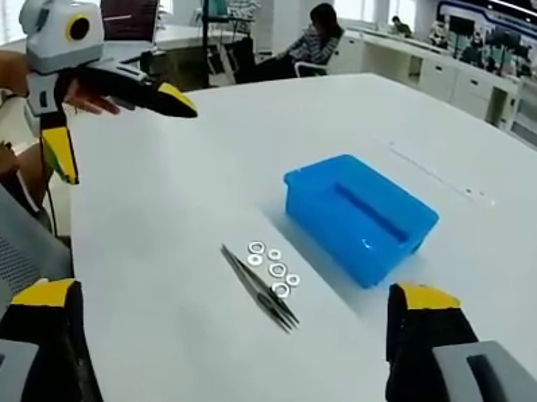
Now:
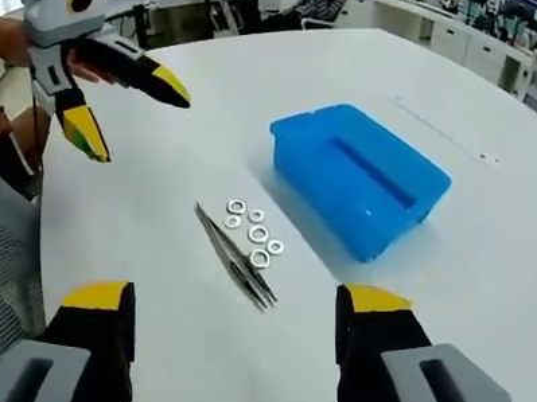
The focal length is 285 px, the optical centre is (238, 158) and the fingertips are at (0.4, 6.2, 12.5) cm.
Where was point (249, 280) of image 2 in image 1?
[274, 307]
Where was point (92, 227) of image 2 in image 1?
[122, 266]
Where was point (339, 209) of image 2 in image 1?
[344, 245]
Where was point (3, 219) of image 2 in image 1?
[35, 256]
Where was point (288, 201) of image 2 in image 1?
[300, 240]
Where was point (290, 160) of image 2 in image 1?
[299, 206]
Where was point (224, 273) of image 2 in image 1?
[251, 303]
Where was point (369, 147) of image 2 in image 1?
[367, 191]
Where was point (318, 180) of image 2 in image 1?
[327, 223]
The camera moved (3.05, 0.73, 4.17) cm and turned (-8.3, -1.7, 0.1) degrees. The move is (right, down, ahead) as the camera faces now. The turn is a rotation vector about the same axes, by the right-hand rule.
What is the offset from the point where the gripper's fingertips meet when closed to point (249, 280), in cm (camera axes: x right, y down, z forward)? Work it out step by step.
Match in image 1: (274, 307)
Lens distortion: too large to triangulate
Depth by eye ≈ 21.0 cm
Right of the camera ≈ 0.8 cm
Down from the camera ≈ 9.6 cm
Offset = (right, down, depth) − fingertips = (0.8, 9.6, 21.0) − (0.4, 6.2, 12.5) = (0.4, 3.4, 8.5) cm
Between the fingers? no
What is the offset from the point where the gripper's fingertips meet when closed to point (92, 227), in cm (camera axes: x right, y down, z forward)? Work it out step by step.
Match in image 1: (122, 266)
Lens distortion: too large to triangulate
Depth by eye ≈ 24.6 cm
Right of the camera ≈ -14.3 cm
Down from the camera ≈ 6.8 cm
Offset = (right, down, depth) − fingertips = (-14.3, 6.8, 24.6) − (0.4, 6.2, 12.5) = (-14.7, 0.6, 12.1) cm
Between the fingers? no
